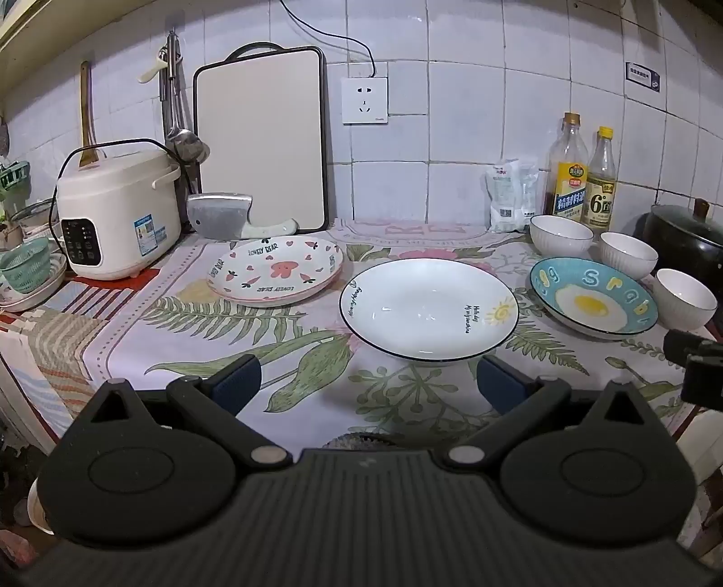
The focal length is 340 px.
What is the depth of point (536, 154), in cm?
59.5
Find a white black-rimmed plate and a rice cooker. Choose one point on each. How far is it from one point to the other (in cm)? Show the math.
White black-rimmed plate: at (429, 309), depth ≈ 39.8 cm
Rice cooker: at (118, 212), depth ≈ 44.5 cm
Offset across the image ≈ 51.2 cm
Depth offset = 44.5 - 39.8 = 4.7 cm
Distance = √(offset across the image² + depth offset²) = √(51.2² + 4.7²) = 51.4 cm
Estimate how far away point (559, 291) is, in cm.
42.1
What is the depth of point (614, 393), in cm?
7.2
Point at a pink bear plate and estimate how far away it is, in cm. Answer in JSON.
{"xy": [276, 271], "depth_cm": 50.0}
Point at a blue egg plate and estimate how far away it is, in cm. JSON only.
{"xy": [592, 296], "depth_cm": 40.6}
